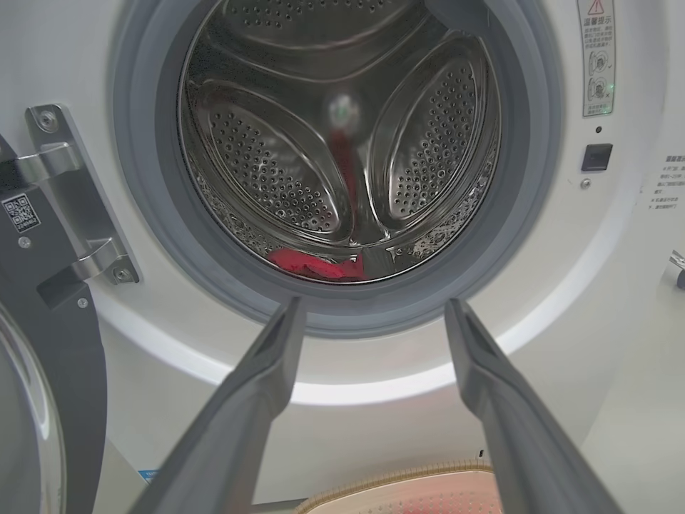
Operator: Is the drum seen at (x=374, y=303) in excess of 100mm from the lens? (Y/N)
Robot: Y
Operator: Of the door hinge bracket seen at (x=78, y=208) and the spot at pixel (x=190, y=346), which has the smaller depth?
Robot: I'd say the door hinge bracket seen at (x=78, y=208).
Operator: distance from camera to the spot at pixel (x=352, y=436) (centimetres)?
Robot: Approximately 38.7cm.
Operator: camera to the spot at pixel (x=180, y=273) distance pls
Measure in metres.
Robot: Its depth is about 0.301m.
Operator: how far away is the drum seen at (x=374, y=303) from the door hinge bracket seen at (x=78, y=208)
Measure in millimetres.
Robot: That's roughly 242mm.
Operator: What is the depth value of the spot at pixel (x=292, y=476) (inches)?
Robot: The depth is 16.8in.
